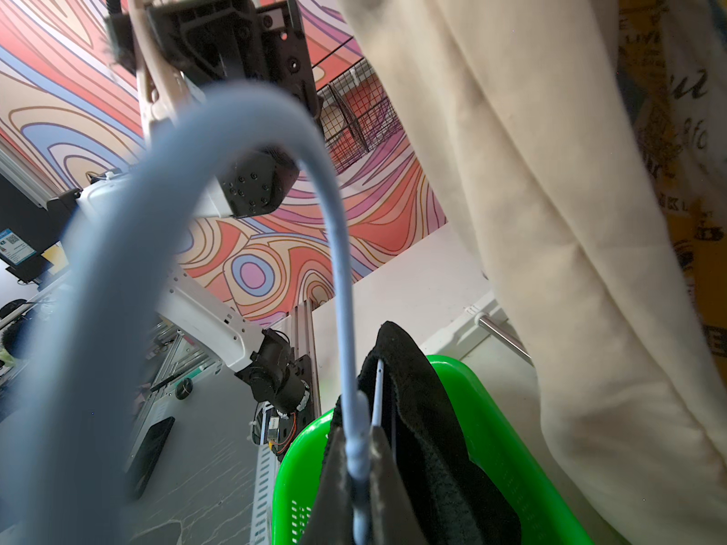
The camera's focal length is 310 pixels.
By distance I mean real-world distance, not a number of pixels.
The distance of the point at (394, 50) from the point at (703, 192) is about 0.18 m.
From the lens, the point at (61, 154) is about 0.59 m away.
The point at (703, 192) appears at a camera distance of 0.16 m.
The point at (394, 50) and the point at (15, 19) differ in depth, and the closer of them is the point at (394, 50).
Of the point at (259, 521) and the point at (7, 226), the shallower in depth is the point at (259, 521).
